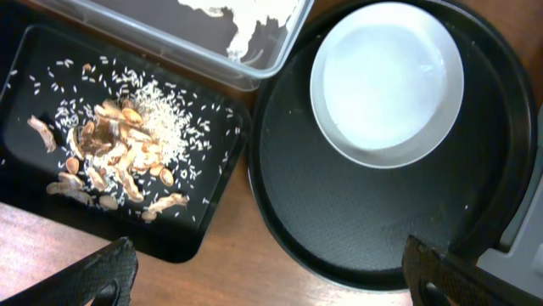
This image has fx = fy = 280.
Getting the fingertips onto the shallow black tray seen at x=40, y=42 requires moving 24.6 cm to the left, 5.1 cm up and 24.0 cm forward.
